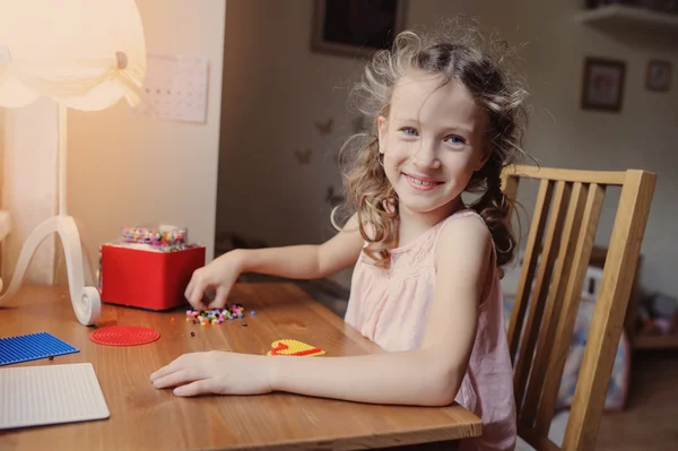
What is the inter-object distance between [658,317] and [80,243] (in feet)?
9.82

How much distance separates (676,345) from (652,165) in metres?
1.05

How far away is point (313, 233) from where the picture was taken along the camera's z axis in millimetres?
3115

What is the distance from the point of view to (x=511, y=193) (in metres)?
1.21

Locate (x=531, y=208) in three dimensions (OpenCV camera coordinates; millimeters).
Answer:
(1027, -90, 3160)

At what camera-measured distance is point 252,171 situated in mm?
2998

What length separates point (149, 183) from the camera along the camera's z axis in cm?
134

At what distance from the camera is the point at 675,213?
11.1 feet

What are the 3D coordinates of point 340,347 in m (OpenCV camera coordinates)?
(0.00, 0.17, 0.82)

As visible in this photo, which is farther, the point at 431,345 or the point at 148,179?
the point at 148,179

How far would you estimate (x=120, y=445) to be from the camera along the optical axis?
1.65 feet

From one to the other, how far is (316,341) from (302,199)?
2248 mm

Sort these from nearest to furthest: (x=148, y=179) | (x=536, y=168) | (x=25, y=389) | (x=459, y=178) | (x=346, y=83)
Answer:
(x=25, y=389) → (x=459, y=178) → (x=536, y=168) → (x=148, y=179) → (x=346, y=83)

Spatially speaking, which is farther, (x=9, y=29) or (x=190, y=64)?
(x=190, y=64)

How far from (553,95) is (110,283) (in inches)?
111

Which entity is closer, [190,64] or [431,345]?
[431,345]

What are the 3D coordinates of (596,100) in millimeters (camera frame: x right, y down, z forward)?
(1429, -697, 3295)

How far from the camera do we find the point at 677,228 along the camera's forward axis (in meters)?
3.38

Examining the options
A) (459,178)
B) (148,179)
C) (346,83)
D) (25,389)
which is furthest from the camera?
(346,83)

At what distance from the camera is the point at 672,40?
336 cm

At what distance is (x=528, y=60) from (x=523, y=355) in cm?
246

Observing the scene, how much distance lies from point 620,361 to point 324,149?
167 cm

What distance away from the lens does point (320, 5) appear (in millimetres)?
2928
